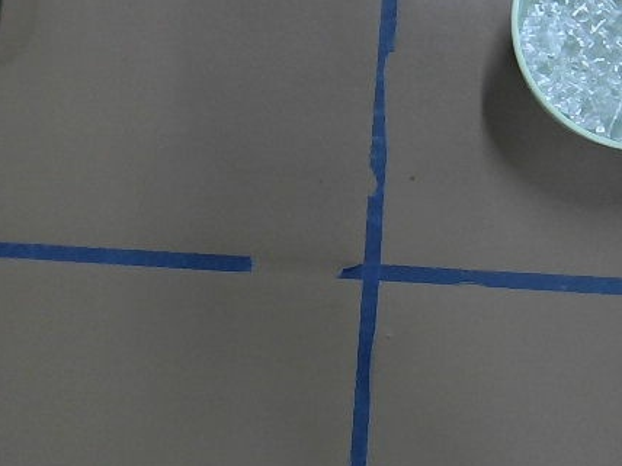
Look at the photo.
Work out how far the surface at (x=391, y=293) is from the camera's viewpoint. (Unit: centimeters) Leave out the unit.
39.6
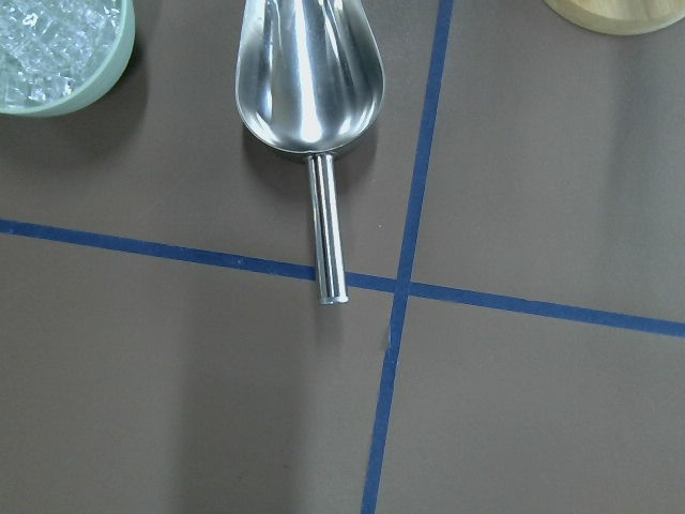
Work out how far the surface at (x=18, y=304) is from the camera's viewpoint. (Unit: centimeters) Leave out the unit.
35.8
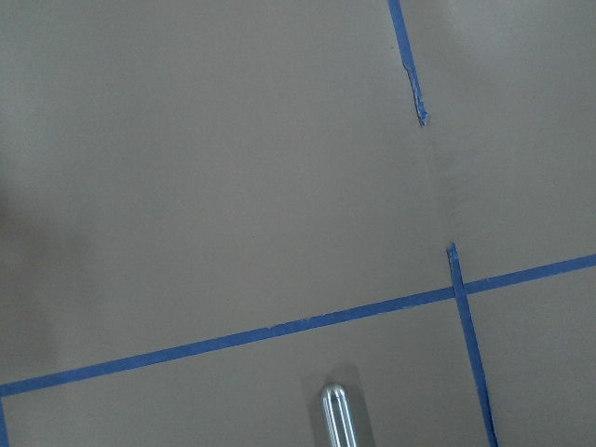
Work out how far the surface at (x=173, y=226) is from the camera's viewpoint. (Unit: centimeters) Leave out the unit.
37.0
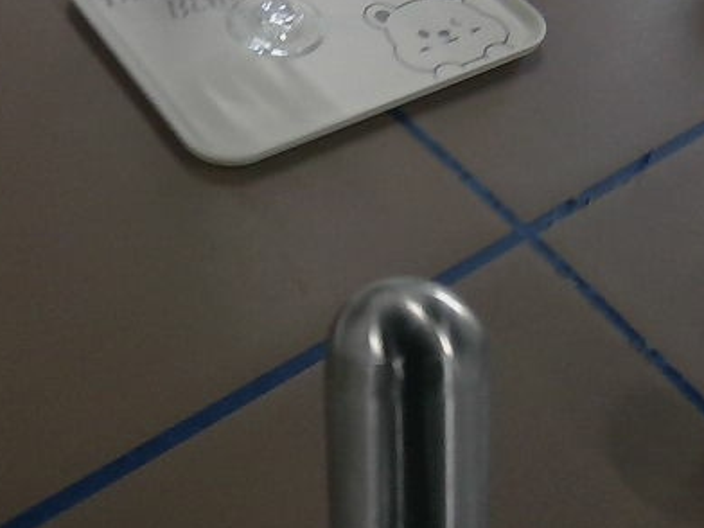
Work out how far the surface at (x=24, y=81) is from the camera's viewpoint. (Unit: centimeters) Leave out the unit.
53.8
